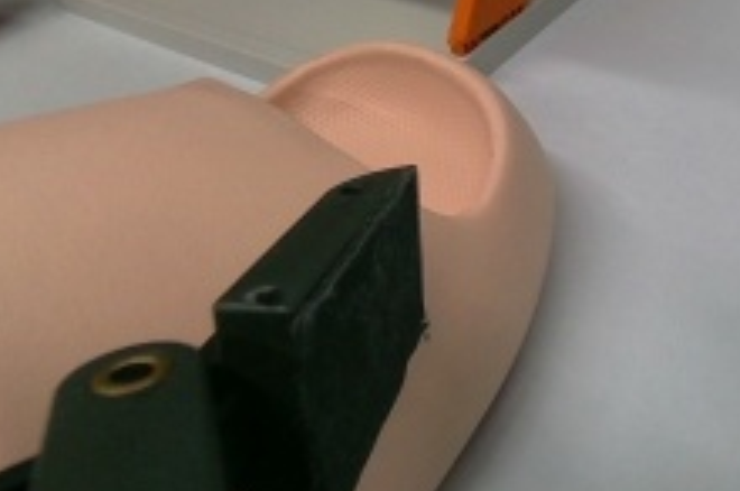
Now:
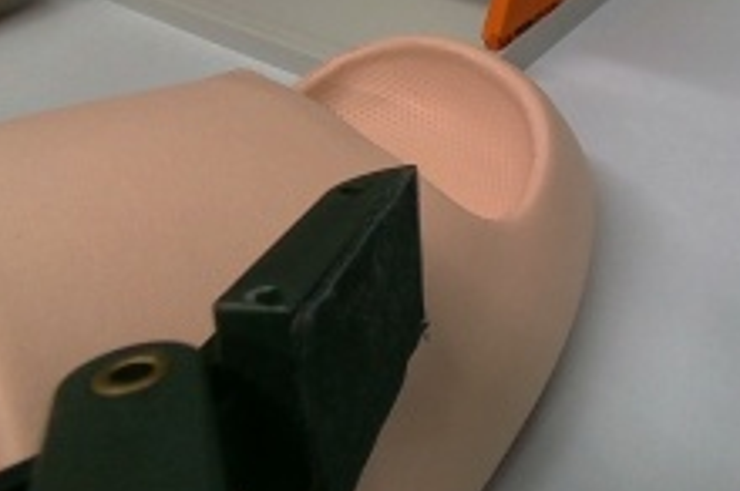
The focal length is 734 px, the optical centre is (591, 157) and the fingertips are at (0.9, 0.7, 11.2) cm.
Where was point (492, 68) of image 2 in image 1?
[453, 72]
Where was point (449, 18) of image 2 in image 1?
[415, 25]
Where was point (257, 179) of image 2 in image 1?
[218, 183]
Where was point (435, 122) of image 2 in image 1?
[398, 125]
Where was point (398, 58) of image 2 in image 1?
[362, 65]
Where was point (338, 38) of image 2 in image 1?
[306, 47]
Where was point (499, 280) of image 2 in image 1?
[459, 273]
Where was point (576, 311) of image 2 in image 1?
[537, 302]
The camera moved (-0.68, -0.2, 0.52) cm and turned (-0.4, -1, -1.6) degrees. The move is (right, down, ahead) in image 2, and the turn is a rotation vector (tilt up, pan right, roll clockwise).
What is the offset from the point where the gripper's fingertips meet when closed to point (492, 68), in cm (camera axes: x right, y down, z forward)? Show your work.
Match in image 1: (453, 72)
Lens distortion: small
With the camera's turn undone = (453, 72) rotated by (0.4, 1, 1.6) degrees = (469, 63)
Disparity in x = 469 - 492 = -23 px
Pixels from centre = 469 - 591 = -122 px
Depth = (focal length * move right - pixels from centre * move ahead) / disparity = (734 * (-0.68) - (-122) * 0.52) / (-23) = (-499.12 - (-63.44)) / (-23) = -435.68 / (-23) = 18.9 cm
Right of the camera = (x - centre x) * depth / focal length = (492 - 591) * 18.9 / 734 = -2.5 cm
Down from the camera = (y - centre y) * depth / focal length = (68 - 157) * 18.9 / 734 = -2.3 cm
Offset = (right, down, depth) - fingertips = (-2.5, -2.3, 18.9) - (0.9, 0.7, 11.2) = (-3.4, -3.0, 7.7) cm
Between the fingers? no
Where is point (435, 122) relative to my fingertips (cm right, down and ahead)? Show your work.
Match in image 1: (398, 125)
Lens distortion: small
With the camera's turn undone = (398, 125) rotated by (0.4, 1, 1.6) degrees = (413, 115)
Disparity in x = 413 - 435 = -22 px
Pixels from centre = 413 - 591 = -178 px
Depth = (focal length * move right - pixels from centre * move ahead) / disparity = (734 * (-0.68) - (-178) * 0.52) / (-22) = (-499.12 - (-92.56)) / (-22) = -406.56 / (-22) = 18.5 cm
Right of the camera = (x - centre x) * depth / focal length = (435 - 591) * 18.5 / 734 = -3.9 cm
Down from the camera = (y - centre y) * depth / focal length = (122 - 157) * 18.5 / 734 = -0.9 cm
Offset = (right, down, depth) - fingertips = (-3.9, -0.9, 18.5) - (0.9, 0.7, 11.2) = (-4.8, -1.6, 7.3) cm
Between the fingers? no
